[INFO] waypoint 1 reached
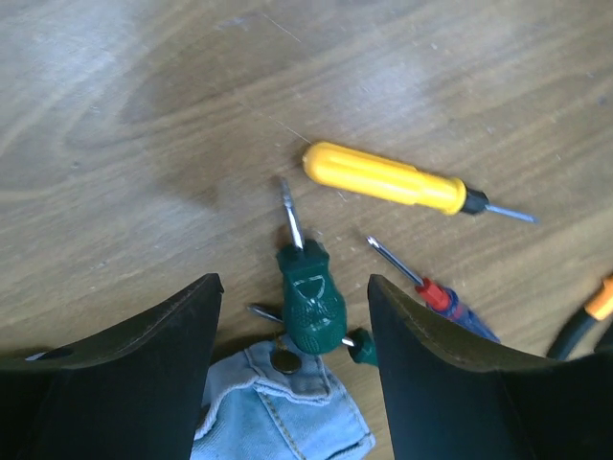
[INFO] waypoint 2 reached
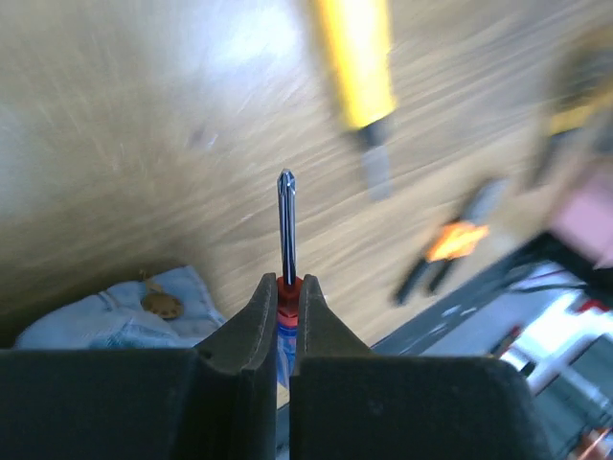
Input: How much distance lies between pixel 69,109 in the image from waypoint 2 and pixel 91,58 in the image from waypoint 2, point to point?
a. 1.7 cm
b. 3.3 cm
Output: a. 1.7 cm
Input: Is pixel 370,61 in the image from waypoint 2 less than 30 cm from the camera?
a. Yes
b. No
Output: a. Yes
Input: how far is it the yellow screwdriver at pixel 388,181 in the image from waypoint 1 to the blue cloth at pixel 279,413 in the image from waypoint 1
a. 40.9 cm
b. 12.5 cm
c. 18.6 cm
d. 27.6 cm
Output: b. 12.5 cm
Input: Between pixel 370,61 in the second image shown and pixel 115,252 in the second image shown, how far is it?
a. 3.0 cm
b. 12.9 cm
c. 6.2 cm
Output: b. 12.9 cm
